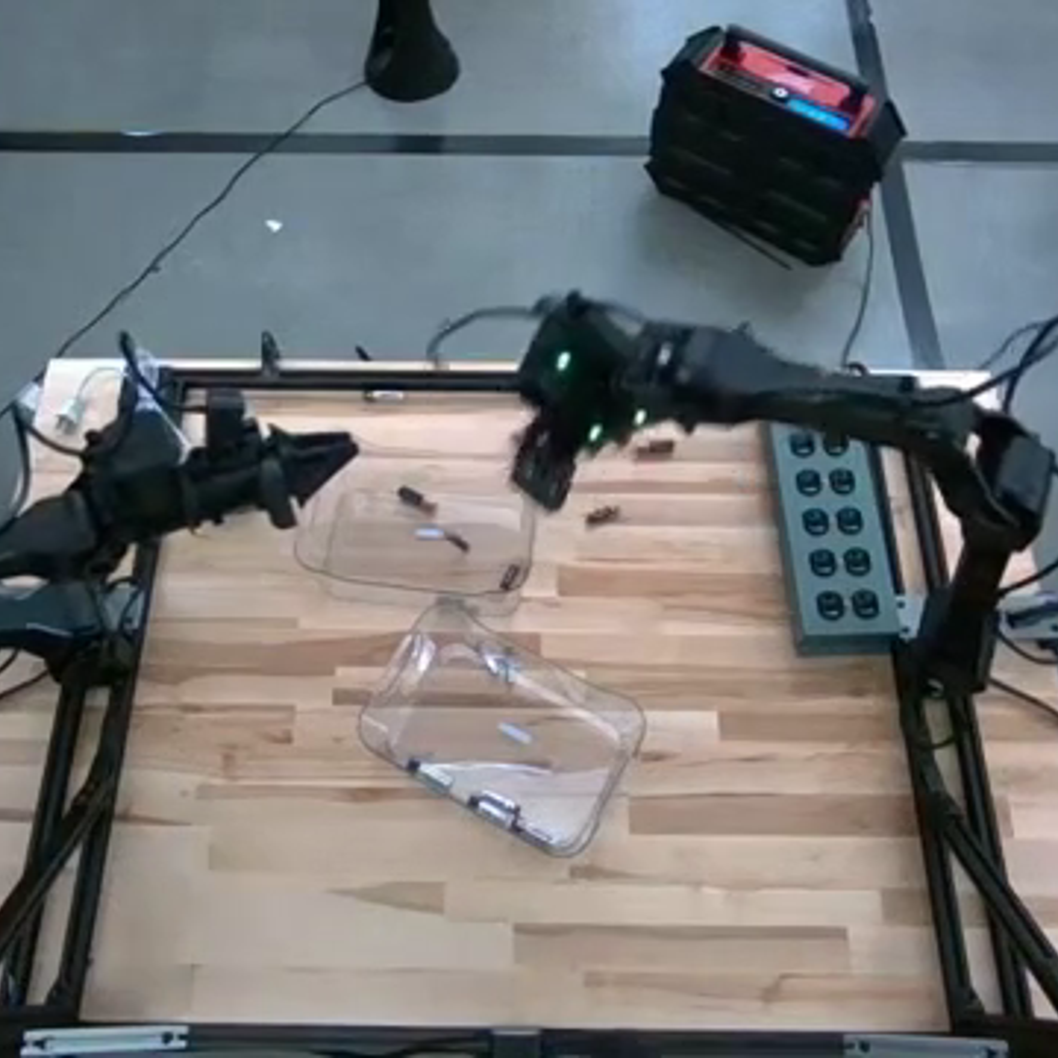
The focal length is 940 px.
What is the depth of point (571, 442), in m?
0.870
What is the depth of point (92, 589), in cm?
94.5
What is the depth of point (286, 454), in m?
0.822
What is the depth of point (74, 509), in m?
0.810
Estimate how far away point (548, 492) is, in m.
0.842
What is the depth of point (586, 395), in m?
0.832
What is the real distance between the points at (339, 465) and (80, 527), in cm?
22.8
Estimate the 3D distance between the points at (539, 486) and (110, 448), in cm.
36.1
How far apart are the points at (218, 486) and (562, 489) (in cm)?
30.8
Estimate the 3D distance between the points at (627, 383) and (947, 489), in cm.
25.3
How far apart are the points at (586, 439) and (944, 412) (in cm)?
30.2
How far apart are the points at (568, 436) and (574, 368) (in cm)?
10.4
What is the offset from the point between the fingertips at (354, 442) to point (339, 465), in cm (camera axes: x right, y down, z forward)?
-1.0, 2.4, -2.4
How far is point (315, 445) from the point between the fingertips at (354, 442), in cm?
3.9
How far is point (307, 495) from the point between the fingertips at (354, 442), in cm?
7.4
